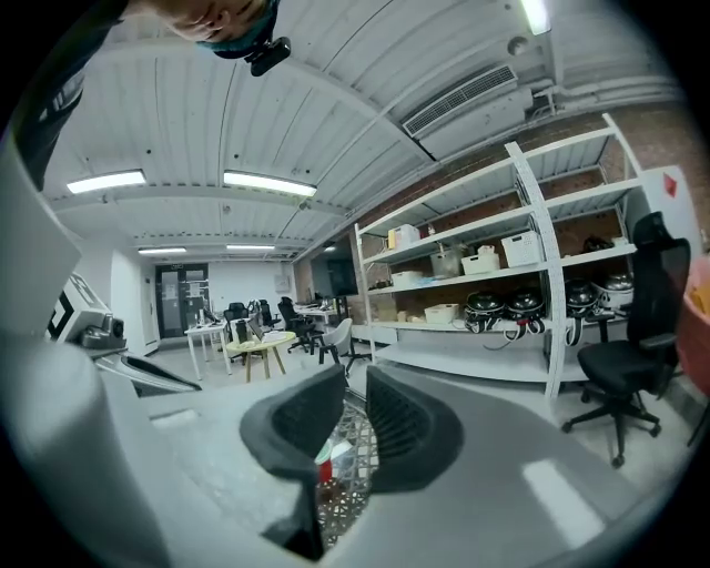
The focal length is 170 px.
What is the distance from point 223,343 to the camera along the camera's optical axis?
2.131 m

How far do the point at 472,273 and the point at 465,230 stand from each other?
370mm

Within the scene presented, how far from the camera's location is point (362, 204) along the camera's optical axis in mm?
2977

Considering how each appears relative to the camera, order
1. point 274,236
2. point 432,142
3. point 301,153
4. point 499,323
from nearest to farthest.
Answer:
point 499,323
point 432,142
point 301,153
point 274,236

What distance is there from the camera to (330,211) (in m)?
3.228

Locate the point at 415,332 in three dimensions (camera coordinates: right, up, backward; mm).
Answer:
(909, -716, -2362)

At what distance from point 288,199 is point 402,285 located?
243.6 cm

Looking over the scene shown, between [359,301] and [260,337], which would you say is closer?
[260,337]

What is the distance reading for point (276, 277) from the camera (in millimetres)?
5332

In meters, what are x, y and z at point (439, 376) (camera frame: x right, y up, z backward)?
(0.913, -0.988, -1.543)

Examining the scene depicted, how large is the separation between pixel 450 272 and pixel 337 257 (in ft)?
4.429

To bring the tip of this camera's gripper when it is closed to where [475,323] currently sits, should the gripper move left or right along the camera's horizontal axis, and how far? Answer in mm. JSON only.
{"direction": "right", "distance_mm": 1013}

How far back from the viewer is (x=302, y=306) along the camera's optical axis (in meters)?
4.635

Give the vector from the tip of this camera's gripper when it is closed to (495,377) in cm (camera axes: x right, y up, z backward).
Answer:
(117.5, -72.2, -92.7)

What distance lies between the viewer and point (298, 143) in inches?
64.66

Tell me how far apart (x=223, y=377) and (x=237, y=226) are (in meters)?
3.235

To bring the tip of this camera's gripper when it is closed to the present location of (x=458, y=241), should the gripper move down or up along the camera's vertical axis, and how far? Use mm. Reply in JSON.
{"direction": "up", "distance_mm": 514}

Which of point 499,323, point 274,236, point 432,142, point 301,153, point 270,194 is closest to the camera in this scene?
point 499,323

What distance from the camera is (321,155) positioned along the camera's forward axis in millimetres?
1916

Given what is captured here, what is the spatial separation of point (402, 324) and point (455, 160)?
2.232 m

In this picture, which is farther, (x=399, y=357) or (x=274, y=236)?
(x=274, y=236)

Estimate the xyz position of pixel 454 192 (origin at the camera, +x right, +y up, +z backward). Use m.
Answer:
(0.986, 0.909, -1.388)

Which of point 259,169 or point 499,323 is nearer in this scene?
point 499,323

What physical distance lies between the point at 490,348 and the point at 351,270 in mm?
1866

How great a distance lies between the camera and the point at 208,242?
3.363m

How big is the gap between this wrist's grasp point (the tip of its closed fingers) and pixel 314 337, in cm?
172.7

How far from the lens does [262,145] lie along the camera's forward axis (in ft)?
5.025
